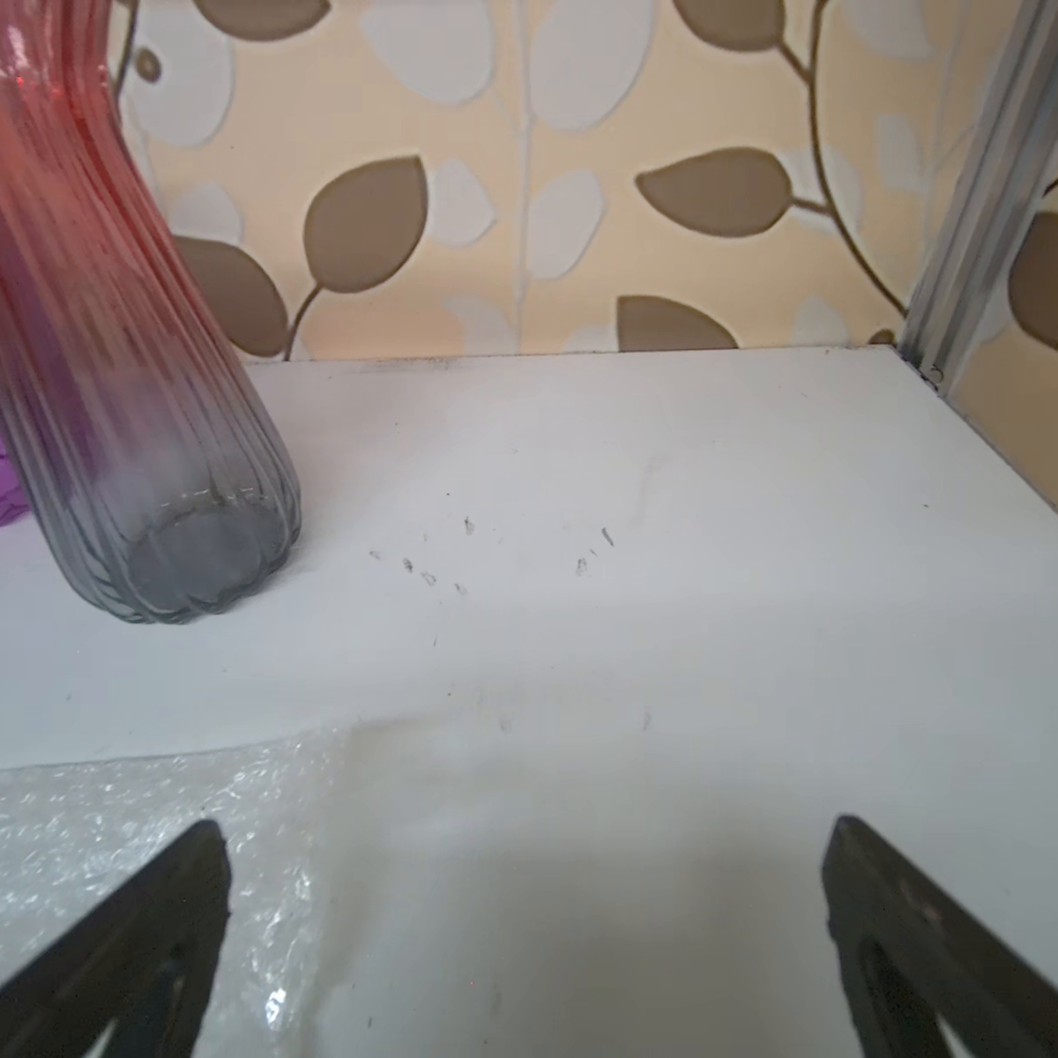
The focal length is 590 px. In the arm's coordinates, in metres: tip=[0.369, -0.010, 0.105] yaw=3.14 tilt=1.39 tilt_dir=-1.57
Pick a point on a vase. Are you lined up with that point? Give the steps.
Vase: pixel (147, 453)
Where the gripper would land if lowered straight down: (527, 1045)
Error right in the picture ~ -0.141 m
Error up in the picture ~ 0.150 m
Picture right, in the arm's axes = (cos(yaw), sin(yaw)) = (cos(3.14), sin(3.14)) = (-1.000, 0.002)
Picture up, in the arm's axes = (-sin(yaw), cos(yaw)) = (-0.002, -1.000)
Move = error right * picture right + error up * picture up = -0.141 * (-1.000, 0.002) + 0.150 * (-0.002, -1.000) = (0.141, -0.150) m
New position = tip + move = (0.369, -0.010) + (0.141, -0.150) = (0.510, -0.160) m
Distance to move = sqrt(0.141**2 + (-0.150)**2) = 0.206 m
Lined up (within 0.02 m)? 0.206 >= 0.02, so no
